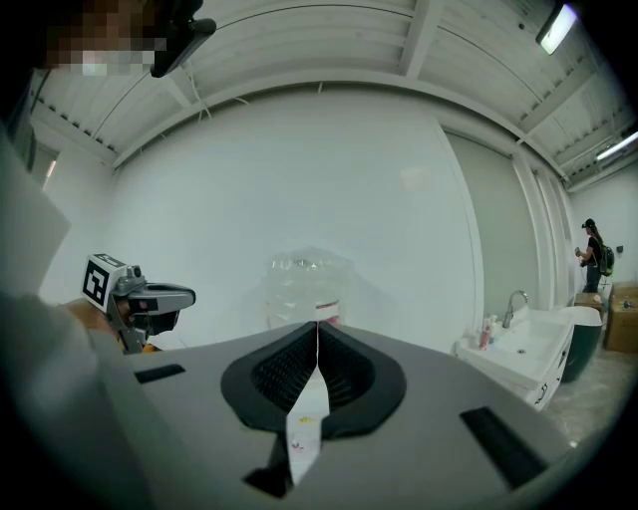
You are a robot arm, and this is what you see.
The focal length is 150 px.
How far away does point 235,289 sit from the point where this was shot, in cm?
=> 67.7 centimetres
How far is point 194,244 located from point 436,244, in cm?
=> 133.0 centimetres
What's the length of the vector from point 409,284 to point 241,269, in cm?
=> 81.4 centimetres
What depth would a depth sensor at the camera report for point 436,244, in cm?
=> 66.7 centimetres
